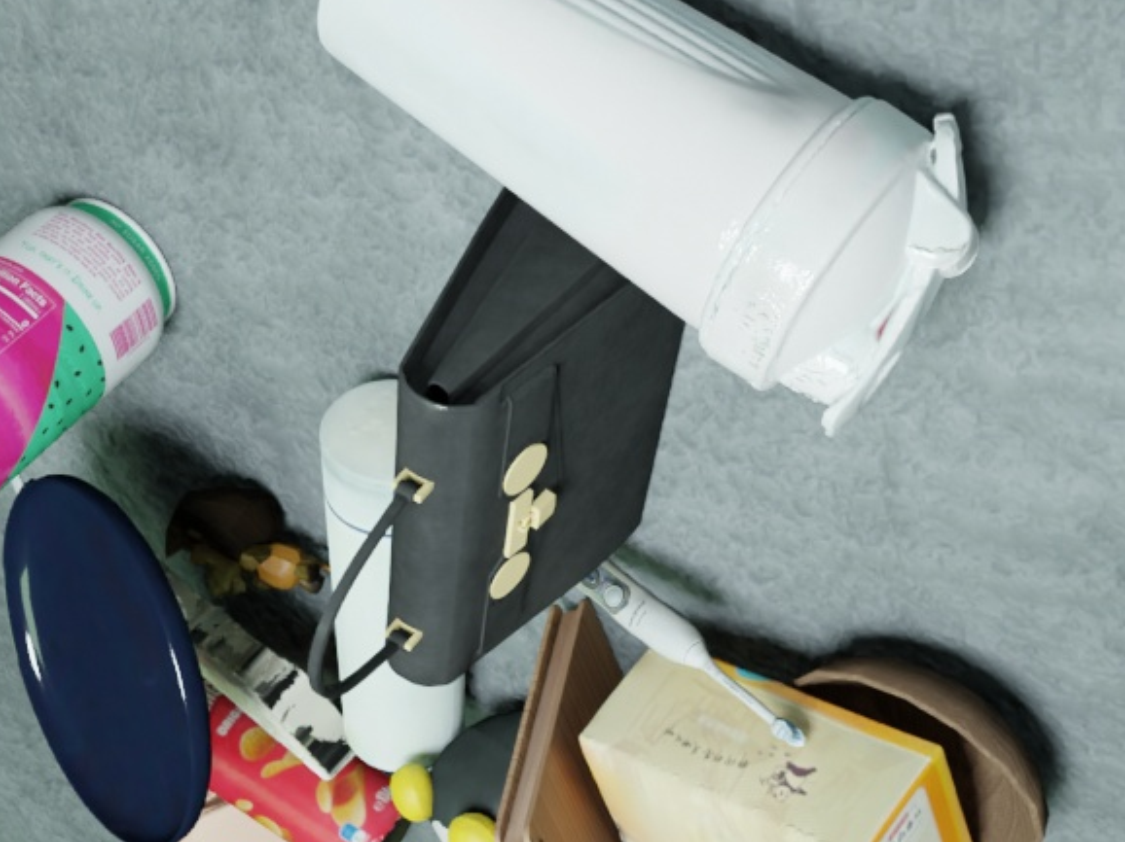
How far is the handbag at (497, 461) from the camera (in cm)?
67.6
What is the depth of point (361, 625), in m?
0.841
